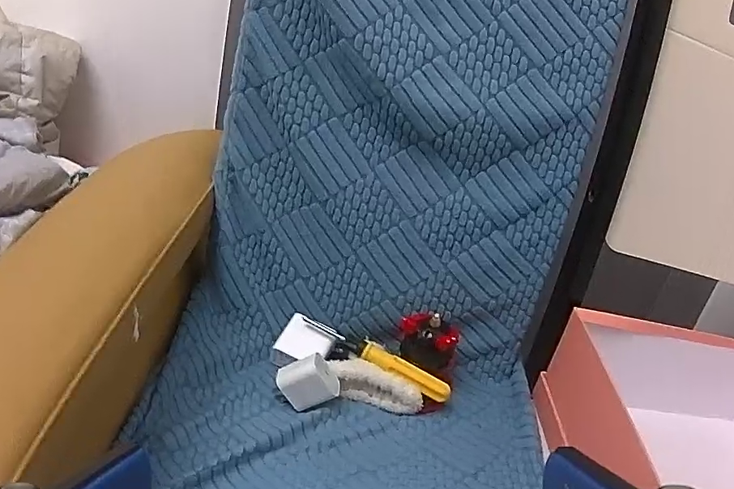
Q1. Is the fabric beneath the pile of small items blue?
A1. Yes, the fabric beneath the small items is blue.

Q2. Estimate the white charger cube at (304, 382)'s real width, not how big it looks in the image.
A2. approx. 50 mm

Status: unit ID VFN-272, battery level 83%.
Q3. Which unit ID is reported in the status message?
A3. VFN-272

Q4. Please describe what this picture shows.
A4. Several small items, including two white blocks, a yellow-and-black tool, a fluffy cream band and a red-and-black object, lie in a pile on a seat covered with blue textured fabric, between a mustard armrest and an open box.

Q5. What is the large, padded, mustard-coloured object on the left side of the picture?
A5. An armrest

